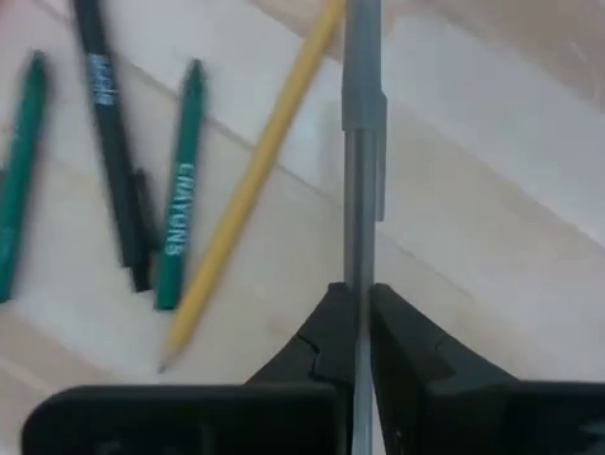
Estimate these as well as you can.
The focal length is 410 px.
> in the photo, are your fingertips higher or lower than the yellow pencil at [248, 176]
lower
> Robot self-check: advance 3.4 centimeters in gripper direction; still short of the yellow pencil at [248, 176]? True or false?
true
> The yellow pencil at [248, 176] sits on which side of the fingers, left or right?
left
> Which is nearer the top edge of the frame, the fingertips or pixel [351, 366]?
the fingertips
